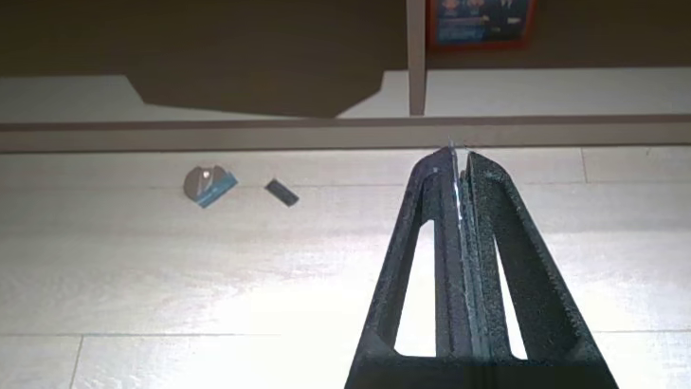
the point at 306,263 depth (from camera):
77 cm.
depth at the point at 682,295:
70 cm.
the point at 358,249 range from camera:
77 cm.
